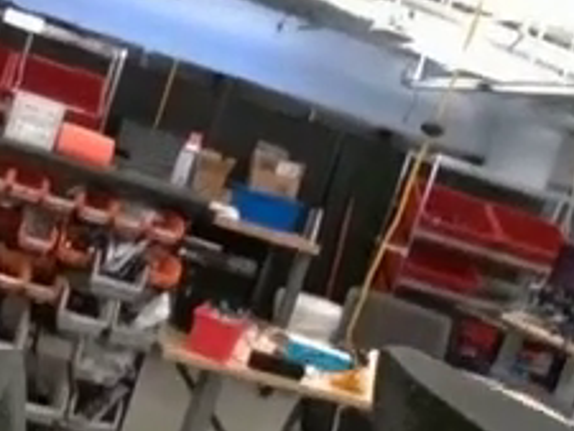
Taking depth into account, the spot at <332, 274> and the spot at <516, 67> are 1.67 metres apart.
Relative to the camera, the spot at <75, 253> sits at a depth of 2.28 metres.
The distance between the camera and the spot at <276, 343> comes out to 2.68 metres.
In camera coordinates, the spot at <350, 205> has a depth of 5.28 metres.
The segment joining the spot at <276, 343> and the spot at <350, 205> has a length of 2.67 metres.
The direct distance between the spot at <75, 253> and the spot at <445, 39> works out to 3.66 metres.
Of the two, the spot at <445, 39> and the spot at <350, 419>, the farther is the spot at <445, 39>.
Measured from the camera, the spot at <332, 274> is 5.23 metres away.
